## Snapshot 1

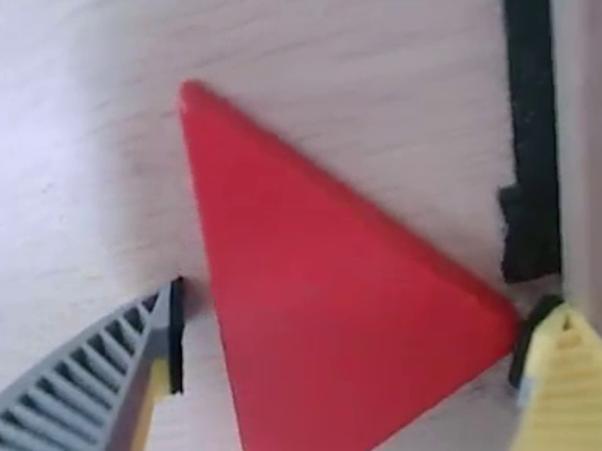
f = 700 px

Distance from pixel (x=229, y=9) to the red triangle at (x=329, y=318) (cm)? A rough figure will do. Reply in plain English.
approx 5 cm
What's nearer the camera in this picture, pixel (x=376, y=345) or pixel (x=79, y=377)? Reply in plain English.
That would be pixel (x=79, y=377).
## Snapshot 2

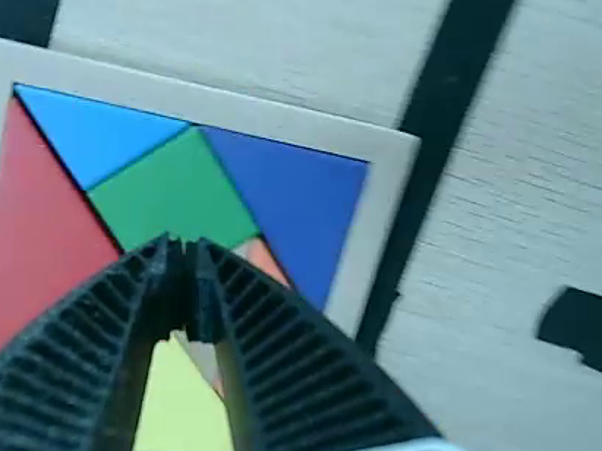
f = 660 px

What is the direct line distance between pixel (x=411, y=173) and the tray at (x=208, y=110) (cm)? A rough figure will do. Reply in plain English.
I'd say 6 cm.
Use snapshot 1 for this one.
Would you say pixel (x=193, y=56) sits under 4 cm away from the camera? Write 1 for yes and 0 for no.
0
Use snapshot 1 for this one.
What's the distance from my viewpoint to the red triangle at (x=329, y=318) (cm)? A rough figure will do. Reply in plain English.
Roughly 12 cm from the viewpoint.
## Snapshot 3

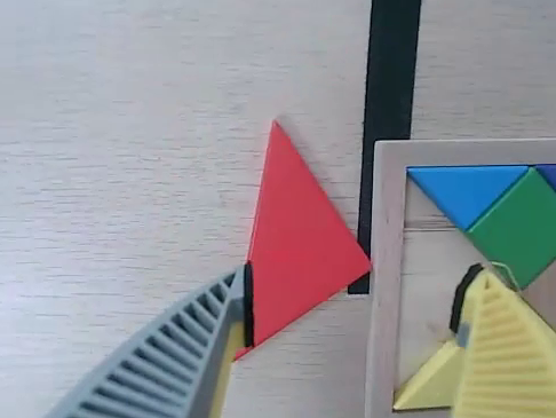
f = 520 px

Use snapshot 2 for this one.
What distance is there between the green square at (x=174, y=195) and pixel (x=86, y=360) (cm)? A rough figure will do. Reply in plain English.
9 cm or so.
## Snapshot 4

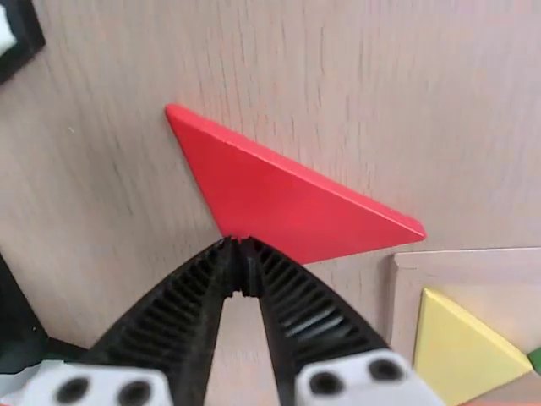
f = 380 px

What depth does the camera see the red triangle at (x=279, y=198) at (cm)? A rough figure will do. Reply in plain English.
Looks like 13 cm.
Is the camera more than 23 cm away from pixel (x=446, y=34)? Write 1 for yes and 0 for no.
0
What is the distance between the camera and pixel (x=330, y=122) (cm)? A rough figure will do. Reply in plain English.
Depth: 12 cm.
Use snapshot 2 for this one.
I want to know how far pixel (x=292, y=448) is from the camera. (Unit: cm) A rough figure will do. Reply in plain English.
Its depth is about 9 cm.
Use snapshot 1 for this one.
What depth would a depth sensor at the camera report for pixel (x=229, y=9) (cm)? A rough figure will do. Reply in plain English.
It's roughly 9 cm from the lens.
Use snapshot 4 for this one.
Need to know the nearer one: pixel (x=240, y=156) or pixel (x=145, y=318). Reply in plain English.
Should be pixel (x=145, y=318).
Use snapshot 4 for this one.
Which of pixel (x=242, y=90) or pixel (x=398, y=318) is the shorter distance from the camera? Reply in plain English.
I'd say pixel (x=242, y=90).
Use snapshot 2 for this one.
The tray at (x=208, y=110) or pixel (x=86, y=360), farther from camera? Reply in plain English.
The tray at (x=208, y=110) lies farther out.
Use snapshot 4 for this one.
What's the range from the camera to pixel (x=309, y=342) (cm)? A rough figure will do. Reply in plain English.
Looks like 9 cm.
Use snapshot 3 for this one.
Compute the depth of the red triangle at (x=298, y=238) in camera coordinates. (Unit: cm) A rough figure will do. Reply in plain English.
Close to 20 cm.
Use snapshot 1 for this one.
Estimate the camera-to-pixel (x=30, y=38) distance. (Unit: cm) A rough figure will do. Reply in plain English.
Pixel (x=30, y=38) sits about 9 cm away.
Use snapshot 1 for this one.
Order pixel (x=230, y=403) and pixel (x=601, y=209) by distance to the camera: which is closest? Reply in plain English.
Pixel (x=601, y=209), it seems.
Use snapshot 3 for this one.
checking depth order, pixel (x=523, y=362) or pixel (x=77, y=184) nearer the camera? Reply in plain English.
Looks like pixel (x=523, y=362).
